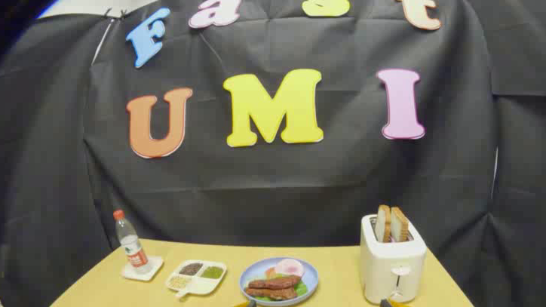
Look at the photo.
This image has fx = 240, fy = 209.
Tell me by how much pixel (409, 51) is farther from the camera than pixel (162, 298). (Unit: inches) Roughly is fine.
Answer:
Roughly 13 inches.
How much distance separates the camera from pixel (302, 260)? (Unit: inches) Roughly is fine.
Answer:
Roughly 23 inches.
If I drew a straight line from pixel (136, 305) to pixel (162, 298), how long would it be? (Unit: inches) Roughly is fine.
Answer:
Roughly 3 inches.
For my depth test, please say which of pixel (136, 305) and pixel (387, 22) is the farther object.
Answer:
Pixel (387, 22).
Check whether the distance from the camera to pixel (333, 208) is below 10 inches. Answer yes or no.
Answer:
No.
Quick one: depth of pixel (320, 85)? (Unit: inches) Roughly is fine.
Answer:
Roughly 33 inches.
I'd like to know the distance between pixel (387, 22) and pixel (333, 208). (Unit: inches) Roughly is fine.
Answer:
Roughly 36 inches.
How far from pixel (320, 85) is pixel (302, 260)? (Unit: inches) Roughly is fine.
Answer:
Roughly 26 inches.
